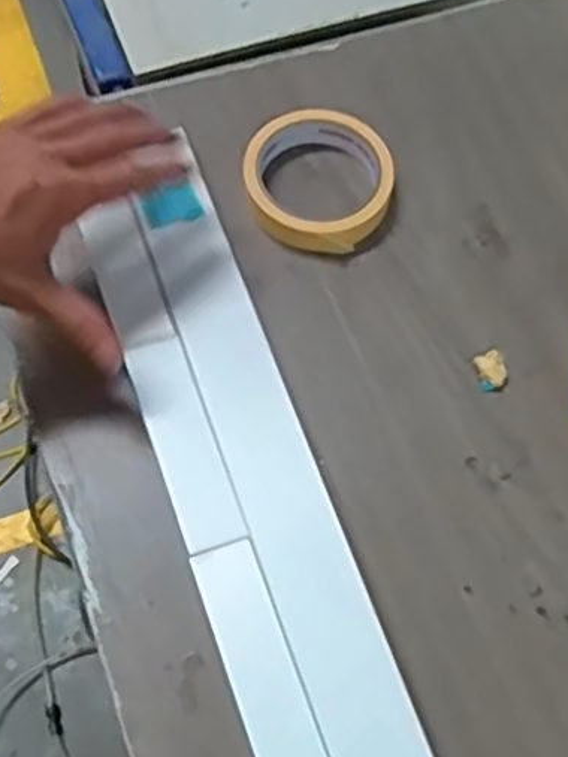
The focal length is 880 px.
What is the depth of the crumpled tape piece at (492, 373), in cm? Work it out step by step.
Opposite edges: (486, 351), (500, 391)
Real size: about 2.6 cm
Size in the image = sqrt((500 - 486)^2 + (391 - 351)^2) = 42 px
Distance from the camera = focal length * real size / size in the image = 880 * 2.6 / 42 = 54.5 cm
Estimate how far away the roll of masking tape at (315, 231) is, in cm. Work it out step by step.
Opposite edges: (243, 182), (394, 182)
Real size: about 9.9 cm
Size in the image = 394 - 243 = 151 px
Distance from the camera = focal length * real size / size in the image = 880 * 9.9 / 151 = 57.7 cm
